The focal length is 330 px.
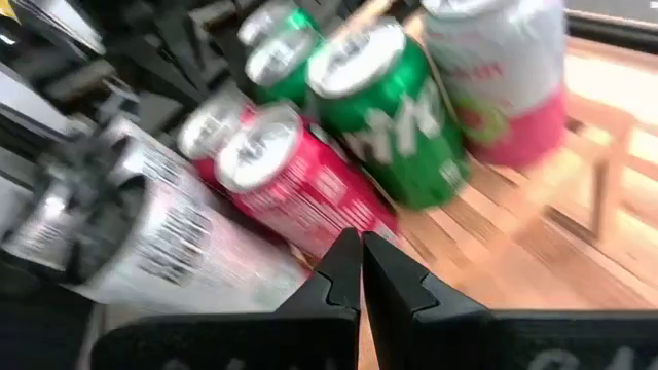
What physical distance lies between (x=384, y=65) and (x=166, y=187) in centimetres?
11.3

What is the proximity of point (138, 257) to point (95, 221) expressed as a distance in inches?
1.47

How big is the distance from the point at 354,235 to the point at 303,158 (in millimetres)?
72

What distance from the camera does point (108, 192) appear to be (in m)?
0.15

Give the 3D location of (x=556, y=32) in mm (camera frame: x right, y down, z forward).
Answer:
(103, -71, 153)

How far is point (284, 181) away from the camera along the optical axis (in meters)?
0.16

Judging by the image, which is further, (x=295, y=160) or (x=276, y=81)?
(x=276, y=81)

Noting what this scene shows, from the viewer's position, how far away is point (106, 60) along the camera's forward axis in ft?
0.85

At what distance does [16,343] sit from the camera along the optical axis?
1.85 meters

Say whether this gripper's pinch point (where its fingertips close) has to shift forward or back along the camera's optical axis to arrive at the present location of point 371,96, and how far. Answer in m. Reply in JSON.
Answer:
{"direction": "forward", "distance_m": 0.051}

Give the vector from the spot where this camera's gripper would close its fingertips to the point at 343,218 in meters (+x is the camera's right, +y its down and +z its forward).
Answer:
(-0.006, 0.000, 0.077)

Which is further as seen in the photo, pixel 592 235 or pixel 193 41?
pixel 592 235

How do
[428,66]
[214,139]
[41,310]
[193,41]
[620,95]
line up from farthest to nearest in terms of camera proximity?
[41,310] → [620,95] → [193,41] → [214,139] → [428,66]

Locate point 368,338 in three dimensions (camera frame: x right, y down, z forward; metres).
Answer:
(0.022, 0.104, 0.224)

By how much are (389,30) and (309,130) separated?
6.1 centimetres

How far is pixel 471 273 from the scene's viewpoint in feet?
0.70

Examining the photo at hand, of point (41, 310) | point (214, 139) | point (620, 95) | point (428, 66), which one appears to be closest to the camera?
point (428, 66)

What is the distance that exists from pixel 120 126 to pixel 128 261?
136 mm

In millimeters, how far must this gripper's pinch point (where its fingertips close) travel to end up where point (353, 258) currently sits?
29

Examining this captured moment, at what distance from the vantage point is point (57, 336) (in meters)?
2.03

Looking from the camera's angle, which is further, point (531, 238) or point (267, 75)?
point (531, 238)

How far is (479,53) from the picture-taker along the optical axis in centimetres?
15.5

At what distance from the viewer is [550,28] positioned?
0.15 m

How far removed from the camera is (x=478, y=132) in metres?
0.20

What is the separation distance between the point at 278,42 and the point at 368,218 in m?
0.13

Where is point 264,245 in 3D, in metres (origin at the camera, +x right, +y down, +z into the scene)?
(-0.039, 0.034, 0.186)

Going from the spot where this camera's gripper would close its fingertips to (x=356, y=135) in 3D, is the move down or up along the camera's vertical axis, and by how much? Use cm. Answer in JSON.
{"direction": "up", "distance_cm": 4.5}
